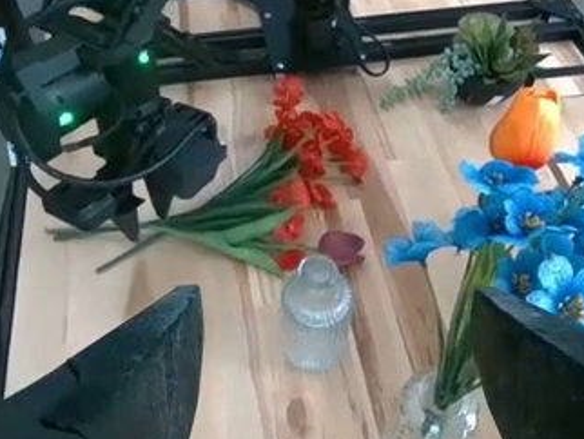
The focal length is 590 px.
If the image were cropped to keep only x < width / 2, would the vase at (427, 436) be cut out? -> yes
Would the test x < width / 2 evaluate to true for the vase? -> no
